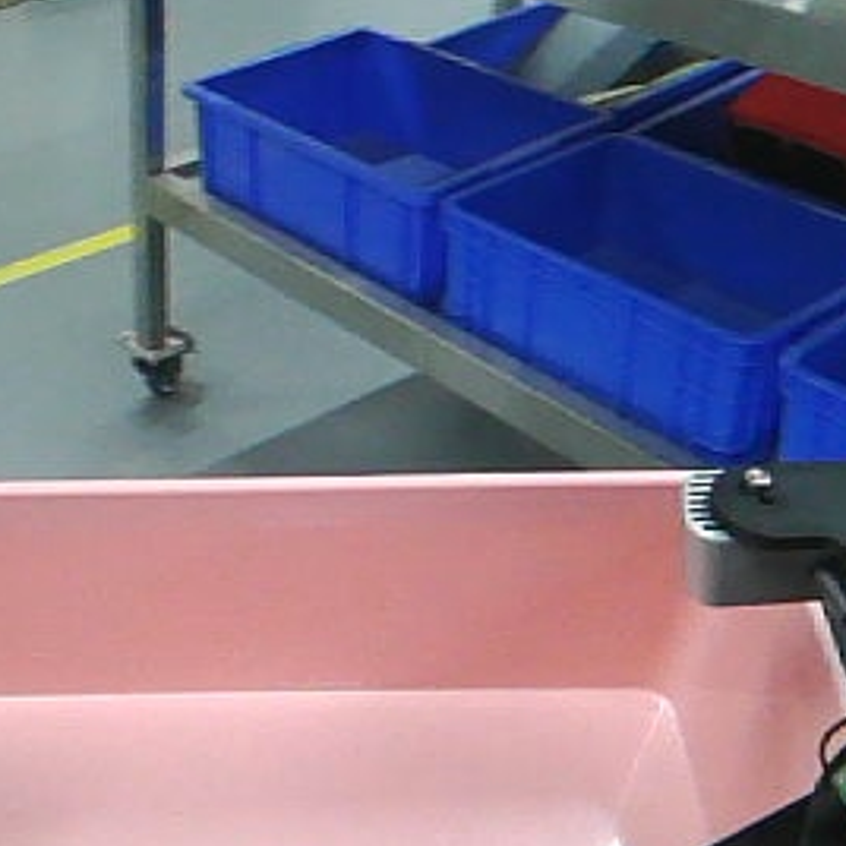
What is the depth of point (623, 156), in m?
1.879
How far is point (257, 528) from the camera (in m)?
0.452
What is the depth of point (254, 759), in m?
0.488
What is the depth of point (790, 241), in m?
1.834
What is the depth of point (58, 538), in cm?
45.0
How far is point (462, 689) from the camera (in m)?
0.505
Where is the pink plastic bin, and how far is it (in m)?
(64, 756), 0.487 m
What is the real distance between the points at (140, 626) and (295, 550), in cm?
5.8
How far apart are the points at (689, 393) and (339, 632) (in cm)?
123.0
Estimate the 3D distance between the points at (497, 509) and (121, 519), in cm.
10.9
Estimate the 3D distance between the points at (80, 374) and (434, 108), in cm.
70.2
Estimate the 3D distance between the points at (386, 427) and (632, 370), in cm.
78.6
